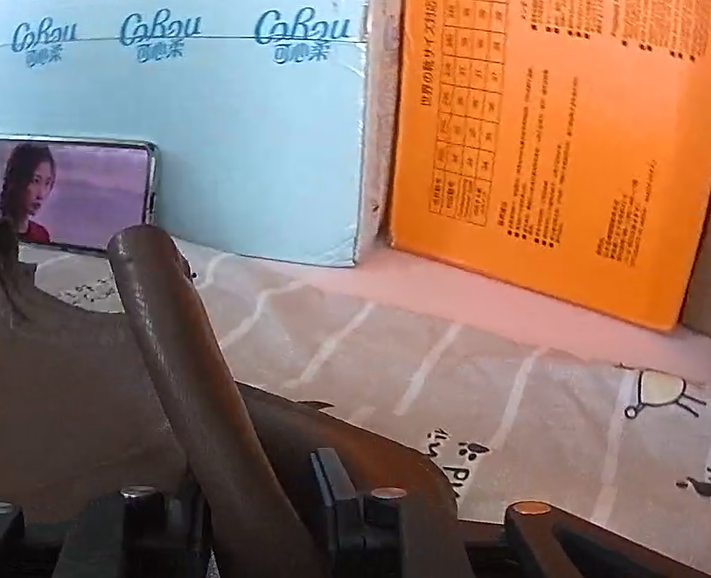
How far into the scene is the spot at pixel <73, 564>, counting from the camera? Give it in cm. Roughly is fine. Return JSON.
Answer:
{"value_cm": 7}
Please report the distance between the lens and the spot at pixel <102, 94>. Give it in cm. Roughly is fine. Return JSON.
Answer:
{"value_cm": 38}
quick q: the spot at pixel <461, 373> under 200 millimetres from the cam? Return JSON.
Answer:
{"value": false}
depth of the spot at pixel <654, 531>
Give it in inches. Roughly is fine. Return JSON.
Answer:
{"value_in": 7}
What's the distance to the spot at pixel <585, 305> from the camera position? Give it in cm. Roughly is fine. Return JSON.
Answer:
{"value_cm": 37}
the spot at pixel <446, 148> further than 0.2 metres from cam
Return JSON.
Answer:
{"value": true}
